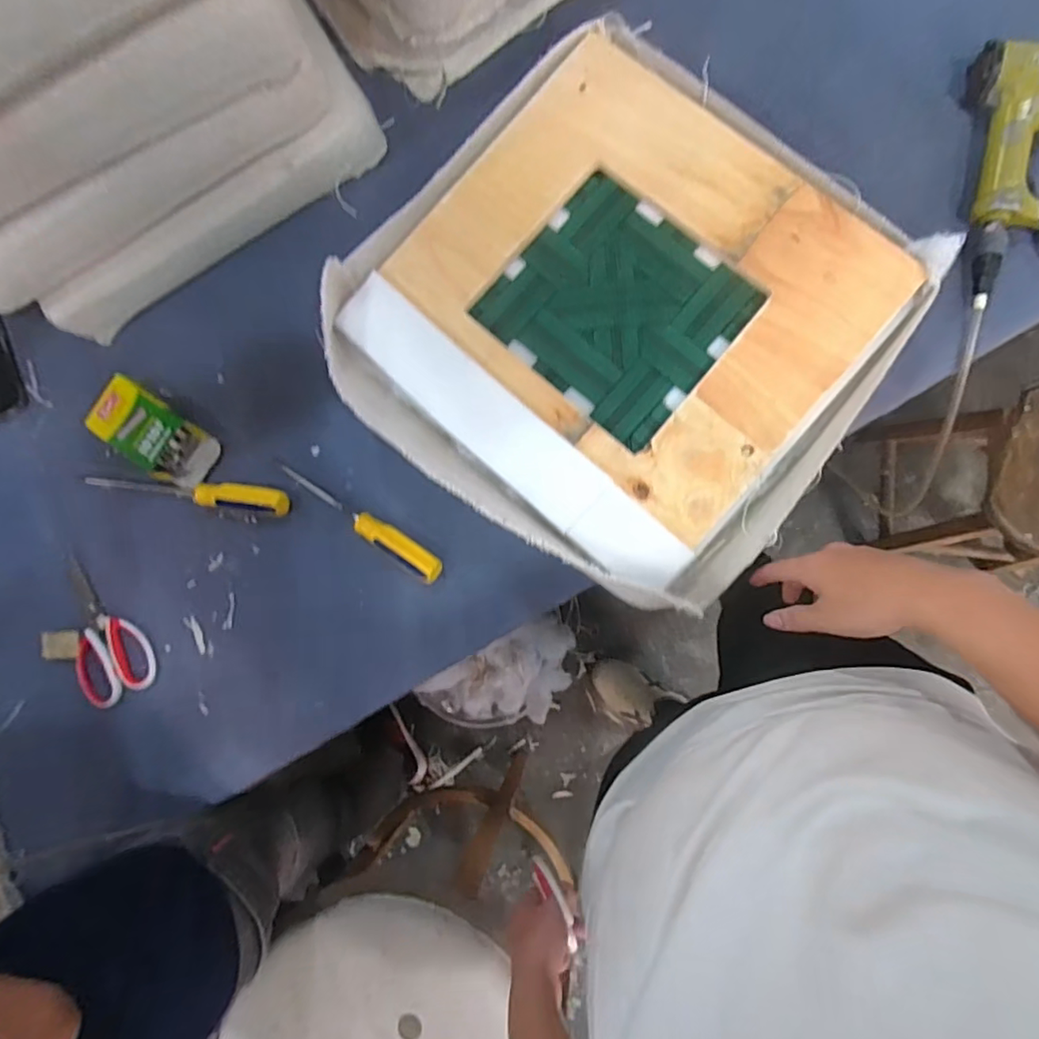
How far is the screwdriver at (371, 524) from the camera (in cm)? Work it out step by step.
Edge pixels: (280, 464), (441, 575)
Physical size across the line of sight ≈ 22.9 cm
Size in pixels = √((441 - 280)² + (575 - 464)²) = 196 px
Focal length ≈ 580 px
Distance = focal length · physical size / size in pixels = 580 · 22.9 / 196 = 67.8 cm
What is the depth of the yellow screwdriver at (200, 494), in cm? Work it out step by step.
Edge pixels: (83, 479), (291, 503)
Physical size across the line of sight ≈ 25.9 cm
Size in pixels = √((291 - 83)² + (503 - 479)²) = 209 px
Distance = focal length · physical size / size in pixels = 580 · 25.9 / 209 = 71.9 cm
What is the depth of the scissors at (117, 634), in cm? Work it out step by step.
Edge pixels: (74, 557), (141, 692)
Physical size across the line of sight ≈ 18.9 cm
Size in pixels = √((141 - 74)² + (692 - 557)²) = 151 px
Distance = focal length · physical size / size in pixels = 580 · 18.9 / 151 = 72.6 cm
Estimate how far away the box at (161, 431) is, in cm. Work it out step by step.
Edge pixels: (97, 397), (208, 475)
Physical size across the line of sight ≈ 17.0 cm
Size in pixels = √((208 - 97)² + (475 - 397)²) = 136 px
Distance = focal length · physical size / size in pixels = 580 · 17.0 / 136 = 72.5 cm
